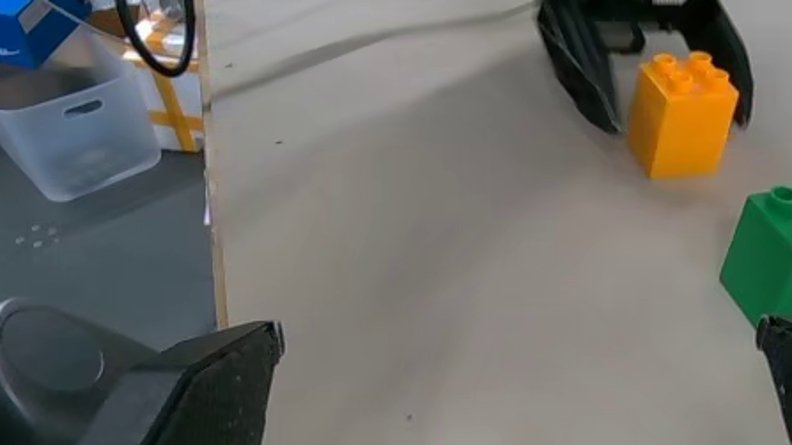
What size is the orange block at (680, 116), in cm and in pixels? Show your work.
True size ≈ 4.9 cm
Endpoints: (667, 176), (696, 52)
Apparent size = √((696 - 667)² + (176 - 52)²) = 127 px
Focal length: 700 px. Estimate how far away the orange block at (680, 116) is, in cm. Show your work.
Depth = focal length × true size / apparent size = 700 × 4.9 / 127 = 27.0 cm
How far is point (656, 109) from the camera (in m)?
0.27
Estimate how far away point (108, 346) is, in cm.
39.7
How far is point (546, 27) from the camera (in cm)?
31.1
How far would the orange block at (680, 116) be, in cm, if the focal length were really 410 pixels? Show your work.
Depth = focal length × true size / apparent size = 410 × 4.9 / 127 = 15.8 cm
